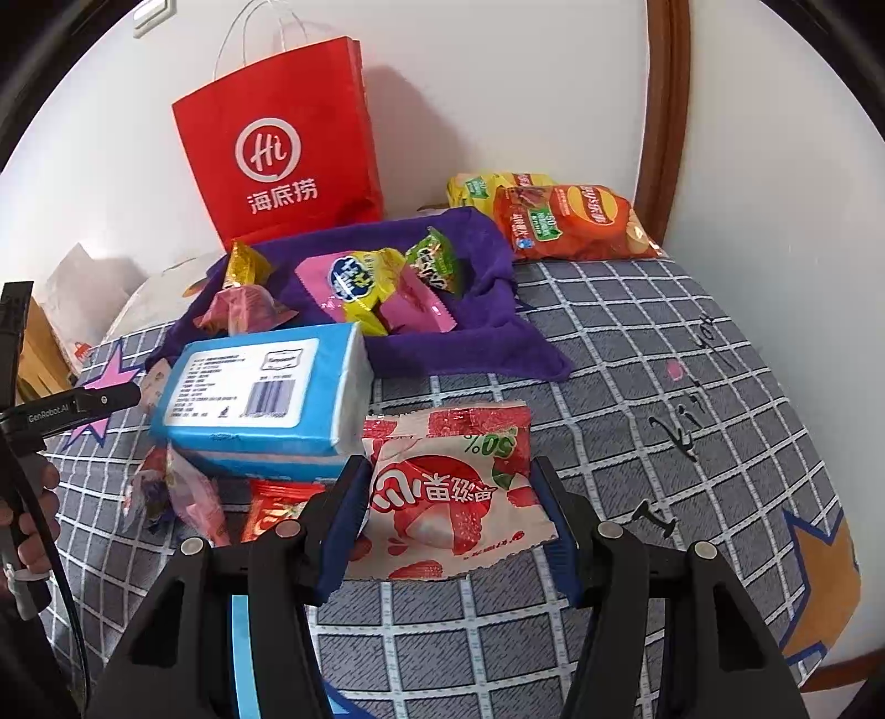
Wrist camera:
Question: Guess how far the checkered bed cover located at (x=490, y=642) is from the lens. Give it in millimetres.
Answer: Approximately 131 millimetres.

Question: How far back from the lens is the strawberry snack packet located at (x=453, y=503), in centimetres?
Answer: The camera is 9.5 centimetres from the strawberry snack packet located at (x=453, y=503).

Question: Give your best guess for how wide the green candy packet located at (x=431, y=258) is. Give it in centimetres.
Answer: Close to 3.9 centimetres.

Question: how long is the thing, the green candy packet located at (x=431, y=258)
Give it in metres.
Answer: around 0.057 metres

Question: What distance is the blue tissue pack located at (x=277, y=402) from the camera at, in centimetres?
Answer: Its depth is about 17.1 centimetres.

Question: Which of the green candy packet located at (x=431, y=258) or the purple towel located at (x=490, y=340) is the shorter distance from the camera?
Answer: Should be the purple towel.

